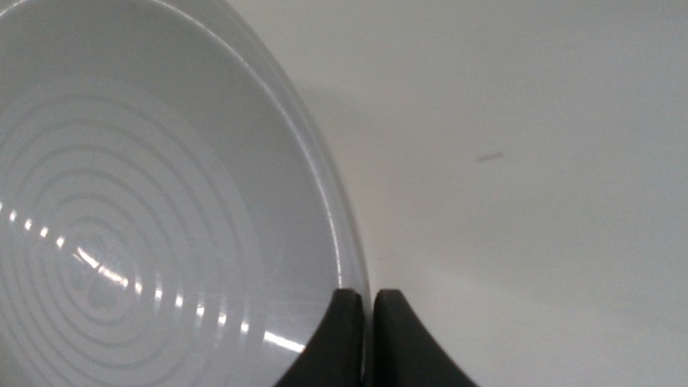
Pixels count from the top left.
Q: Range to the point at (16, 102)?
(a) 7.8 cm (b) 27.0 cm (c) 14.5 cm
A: (c)
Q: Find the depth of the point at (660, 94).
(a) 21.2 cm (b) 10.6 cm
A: (a)
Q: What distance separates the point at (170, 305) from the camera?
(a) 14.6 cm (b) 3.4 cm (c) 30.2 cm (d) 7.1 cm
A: (a)
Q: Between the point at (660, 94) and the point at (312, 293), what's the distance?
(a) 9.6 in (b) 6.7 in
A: (b)
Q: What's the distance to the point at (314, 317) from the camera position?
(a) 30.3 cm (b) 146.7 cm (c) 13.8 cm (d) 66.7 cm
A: (c)
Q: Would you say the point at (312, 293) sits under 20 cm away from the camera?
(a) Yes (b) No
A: (a)
